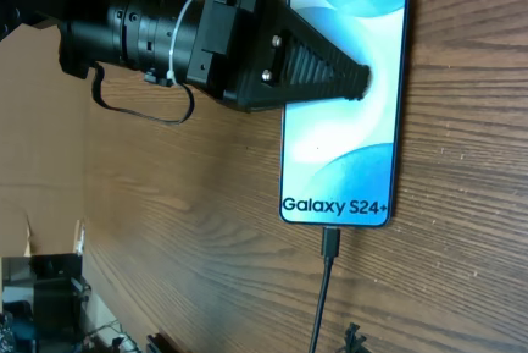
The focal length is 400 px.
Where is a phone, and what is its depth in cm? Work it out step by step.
Location: (340, 132)
Edges: (285, 107), (399, 114)
Size in pixels = √((399 − 285)² + (114 − 107)²) = 114 px
Physical size ≈ 7.4 cm
Depth = focal length × physical size ÷ size in pixels = 400 × 7.4 ÷ 114 = 26.0 cm
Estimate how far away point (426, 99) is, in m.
0.253
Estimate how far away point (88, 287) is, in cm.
338.9
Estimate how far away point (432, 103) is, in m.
0.250
